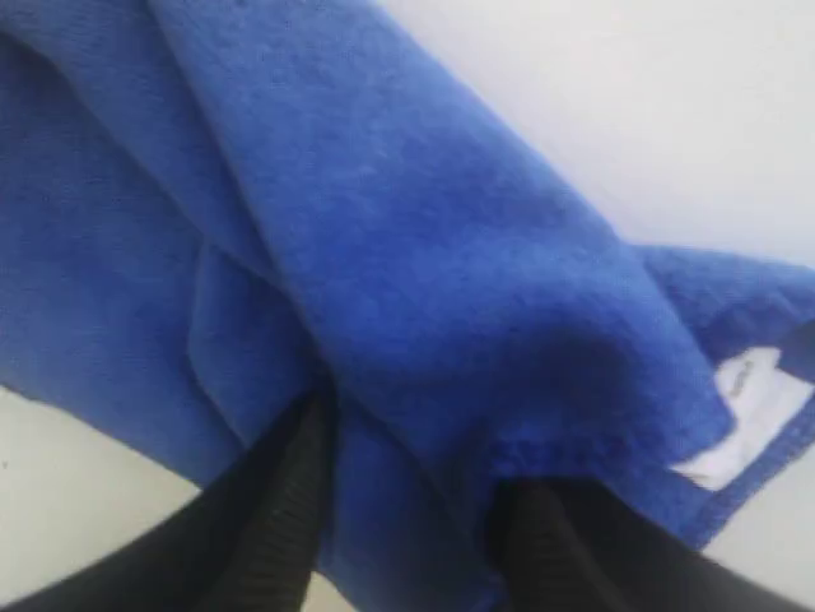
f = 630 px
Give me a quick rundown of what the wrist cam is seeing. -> A crumpled blue cloth with a white tag lies on a plain whitish surface and fills most of the view. Two dark gripper fingers reach in from the bottom edge, over the cloth.
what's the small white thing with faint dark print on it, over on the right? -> It's a fabric label attached to the blue cloth.
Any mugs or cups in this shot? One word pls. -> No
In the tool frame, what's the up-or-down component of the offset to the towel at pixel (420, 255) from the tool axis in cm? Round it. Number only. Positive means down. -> -4
